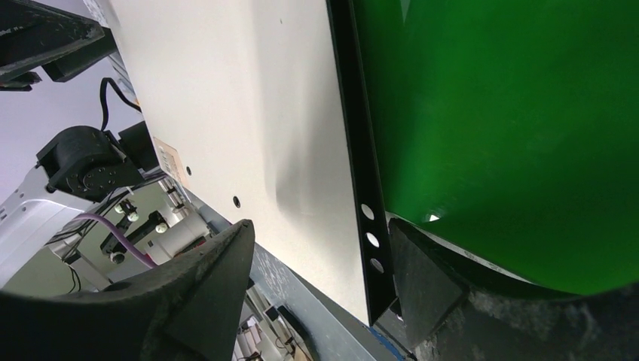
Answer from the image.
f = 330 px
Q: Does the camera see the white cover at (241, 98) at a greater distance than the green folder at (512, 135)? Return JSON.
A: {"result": true}
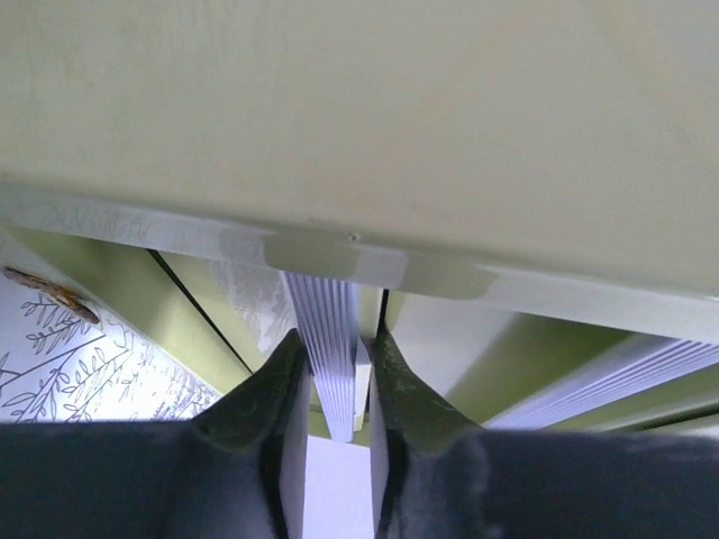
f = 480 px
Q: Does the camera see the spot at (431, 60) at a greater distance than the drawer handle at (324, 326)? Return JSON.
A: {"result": false}
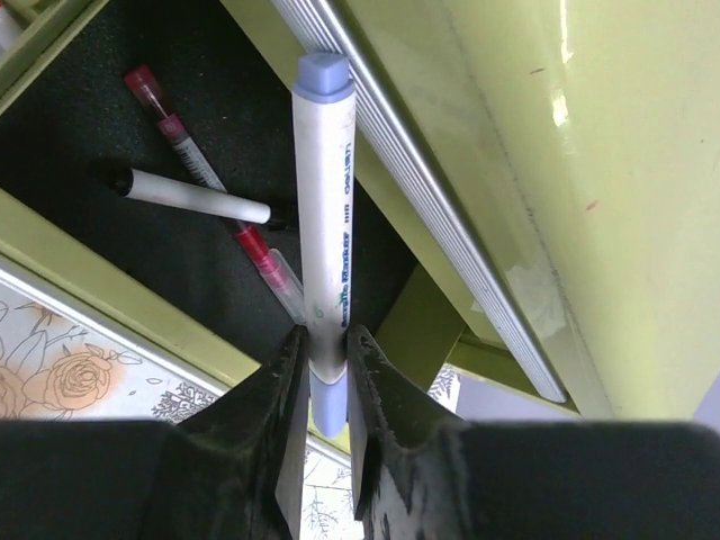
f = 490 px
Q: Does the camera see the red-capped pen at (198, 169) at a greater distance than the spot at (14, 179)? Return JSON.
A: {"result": true}
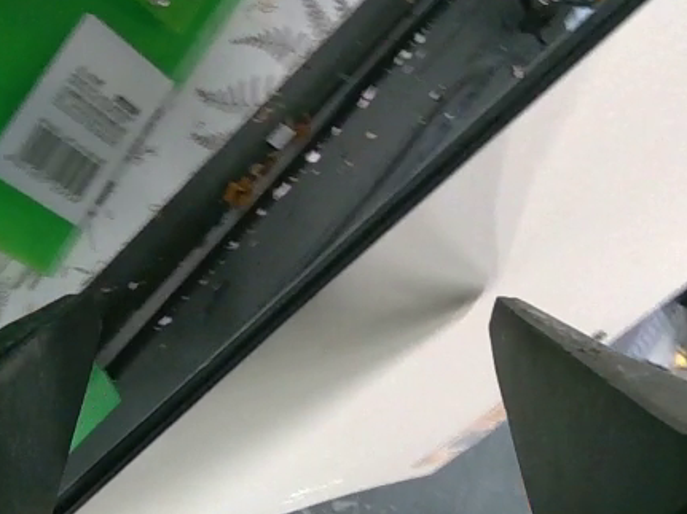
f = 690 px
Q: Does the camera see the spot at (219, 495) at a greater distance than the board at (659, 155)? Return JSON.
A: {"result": true}
